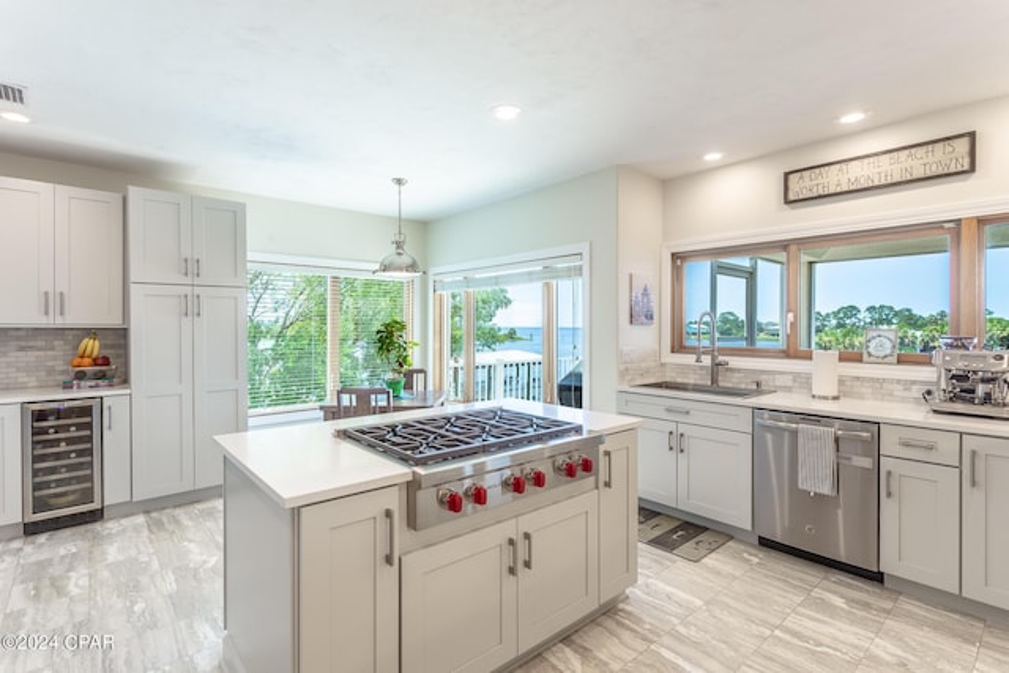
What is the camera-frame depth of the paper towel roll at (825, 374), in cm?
322.7
